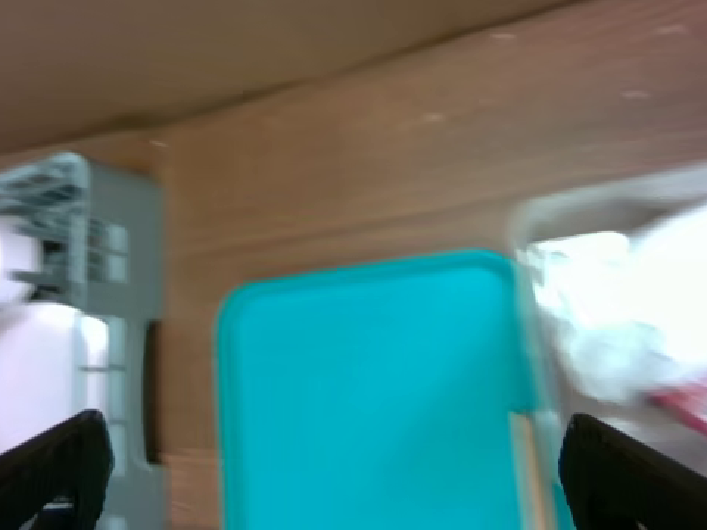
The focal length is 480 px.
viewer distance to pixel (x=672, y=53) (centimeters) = 38
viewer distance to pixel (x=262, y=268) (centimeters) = 49
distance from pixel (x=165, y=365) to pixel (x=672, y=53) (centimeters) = 56
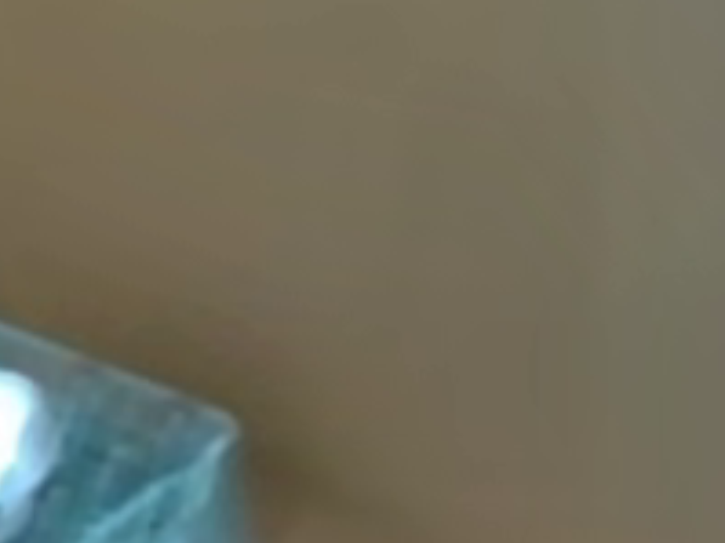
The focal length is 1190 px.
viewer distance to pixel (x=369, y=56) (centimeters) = 64
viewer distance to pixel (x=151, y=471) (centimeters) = 81
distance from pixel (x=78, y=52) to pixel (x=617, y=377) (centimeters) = 42
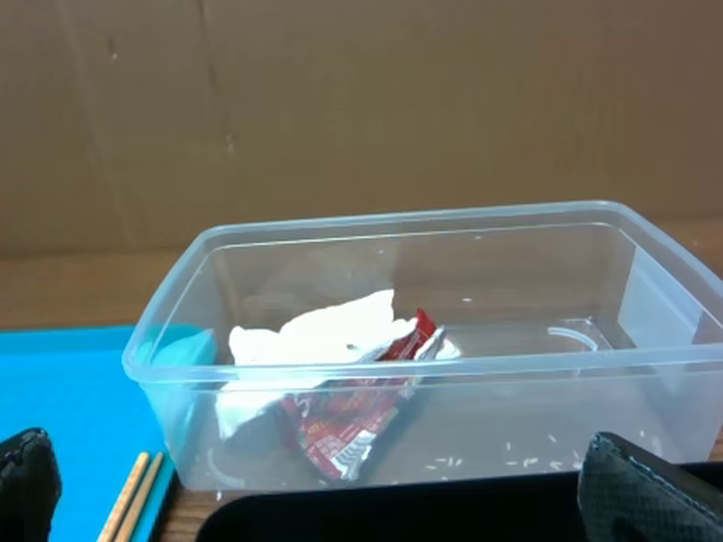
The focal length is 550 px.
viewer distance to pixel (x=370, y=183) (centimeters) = 61
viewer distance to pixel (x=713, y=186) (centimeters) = 60
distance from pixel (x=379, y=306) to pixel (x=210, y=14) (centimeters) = 34
